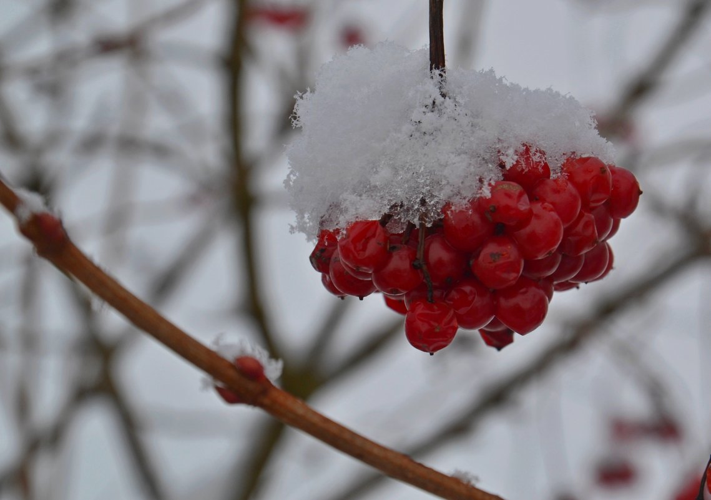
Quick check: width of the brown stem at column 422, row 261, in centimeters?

0.1 centimeters

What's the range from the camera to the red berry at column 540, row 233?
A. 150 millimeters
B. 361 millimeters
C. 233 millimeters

A

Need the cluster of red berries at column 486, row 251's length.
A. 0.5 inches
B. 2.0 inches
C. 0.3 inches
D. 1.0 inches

B

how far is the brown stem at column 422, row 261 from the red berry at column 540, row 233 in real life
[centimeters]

1.9 centimeters

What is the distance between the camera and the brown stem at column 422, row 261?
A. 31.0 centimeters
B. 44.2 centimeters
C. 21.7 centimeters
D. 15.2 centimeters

D

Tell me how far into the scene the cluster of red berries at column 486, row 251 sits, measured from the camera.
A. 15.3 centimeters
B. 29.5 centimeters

A

